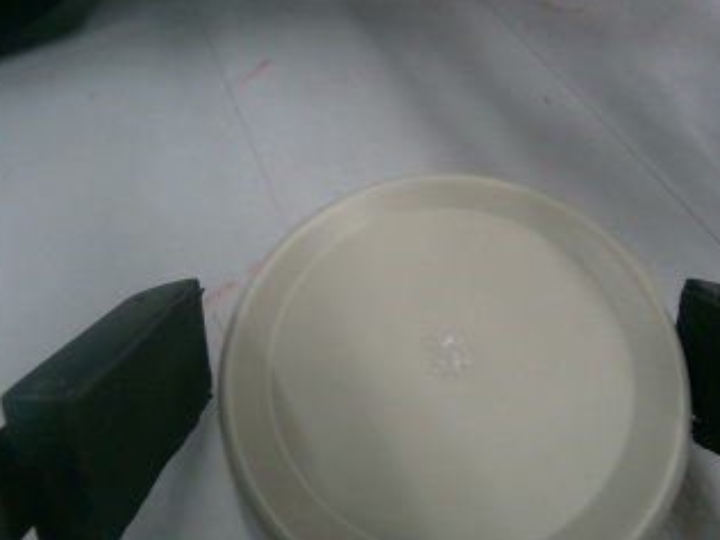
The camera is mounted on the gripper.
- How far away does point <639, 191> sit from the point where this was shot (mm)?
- The z-distance from the camera to point <639, 191> is 120 mm.
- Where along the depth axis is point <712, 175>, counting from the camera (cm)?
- In this image, the depth of point <712, 175> is roughly 12.1 cm.
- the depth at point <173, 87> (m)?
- Seen from the camera, point <173, 87> lies at a depth of 0.158 m.
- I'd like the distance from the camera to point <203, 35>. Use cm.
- The z-distance from the camera to point <203, 35> is 17.0 cm.
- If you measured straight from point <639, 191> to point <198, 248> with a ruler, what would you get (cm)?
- The segment joining point <639, 191> and point <198, 248> has a length of 11.2 cm.
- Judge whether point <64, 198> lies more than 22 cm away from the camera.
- No
